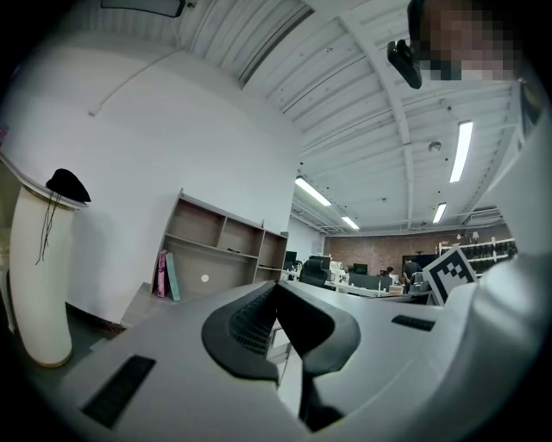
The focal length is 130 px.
[INFO] the folders at 165,275 z distance from camera: 20.7 inches
[INFO] the point at 207,224 depth (from camera): 32.8 inches
[INFO] the point at 252,170 to the folders at 165,275 dist: 39.6 inches
[INFO] the point at 210,175 / the point at 207,224 distance: 14.1 inches
[INFO] depth reading for the point at 211,298: 2.9 inches
[INFO] measured distance the point at 273,116 to the point at 375,254: 220.6 inches
[INFO] the point at 375,254 distance from viewpoint: 168.1 inches
